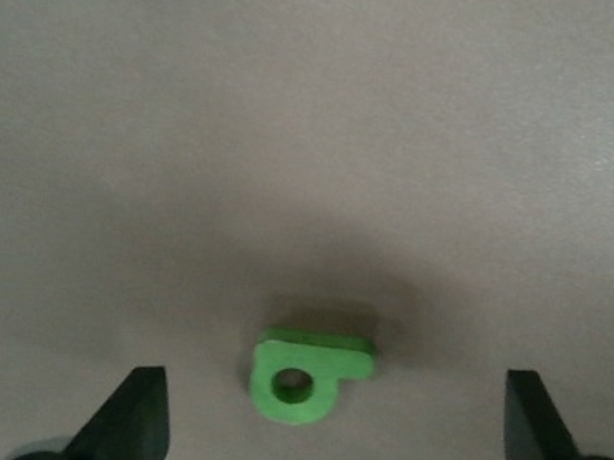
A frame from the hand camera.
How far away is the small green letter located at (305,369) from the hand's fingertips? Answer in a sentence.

The distance from the fingertips to the small green letter located at (305,369) is 0.5 in.

